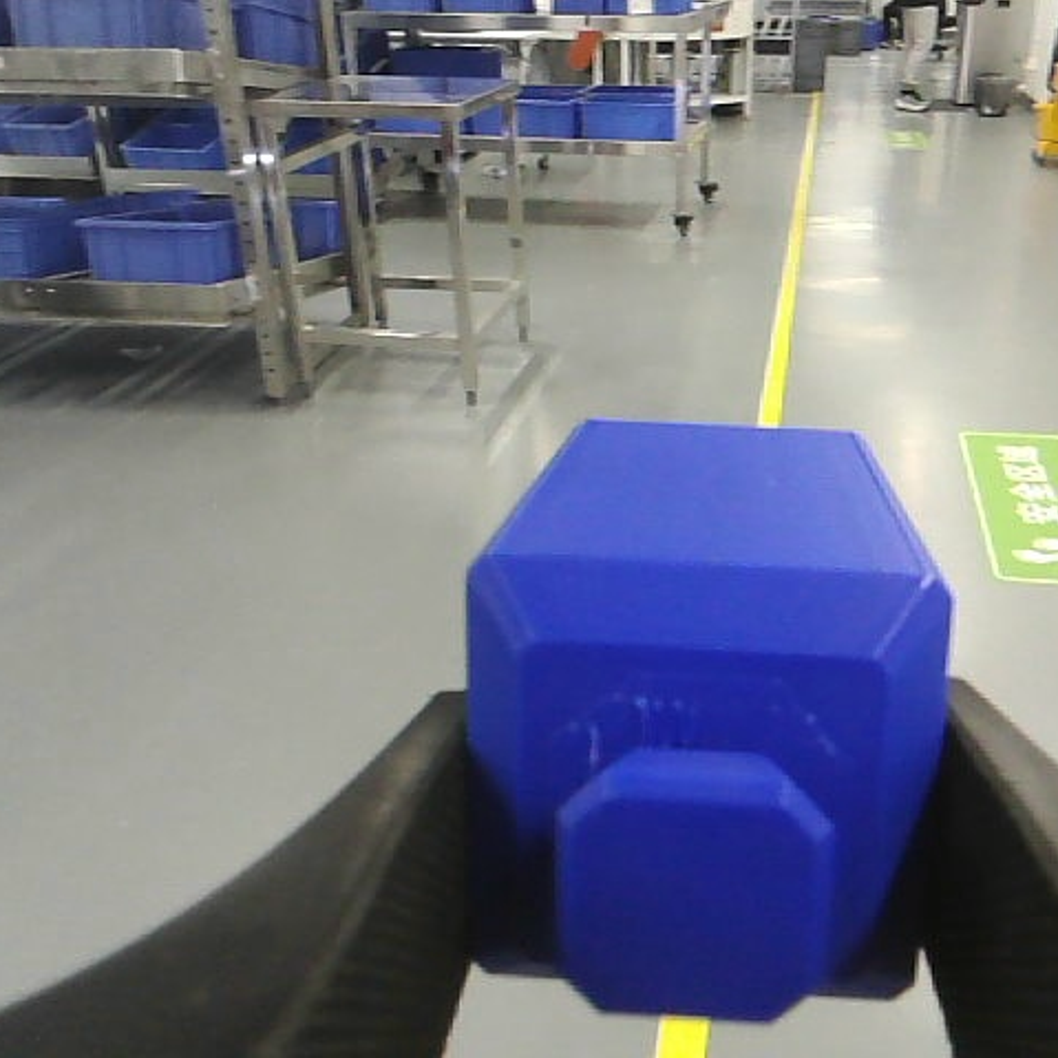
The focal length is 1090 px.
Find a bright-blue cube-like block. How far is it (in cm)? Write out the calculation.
Location: (705, 639)
Edge pixels: (467, 710), (946, 733)
Apparent span = √((946 − 467)² + (733 − 710)²) = 480 px
True span ≈ 4.8 cm
Distance from the camera = focal length × true span / apparent span = 1090 × 4.8 / 480 = 10.9 cm
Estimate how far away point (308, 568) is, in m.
2.166
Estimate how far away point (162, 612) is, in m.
2.023
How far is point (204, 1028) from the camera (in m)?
0.064
